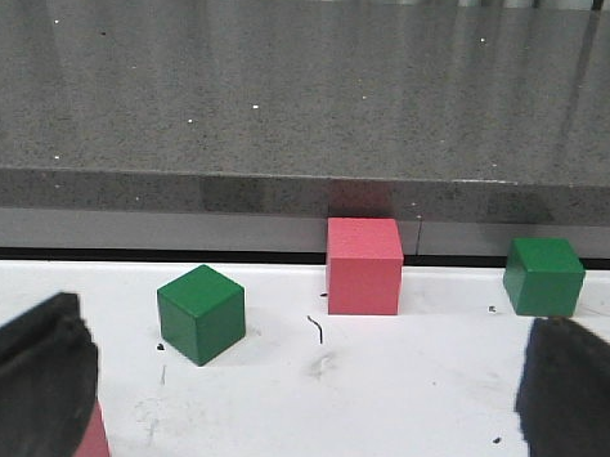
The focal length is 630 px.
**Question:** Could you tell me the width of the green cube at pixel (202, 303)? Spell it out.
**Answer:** seven centimetres

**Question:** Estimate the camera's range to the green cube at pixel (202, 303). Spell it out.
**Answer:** forty-six centimetres

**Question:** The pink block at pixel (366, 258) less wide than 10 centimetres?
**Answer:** yes

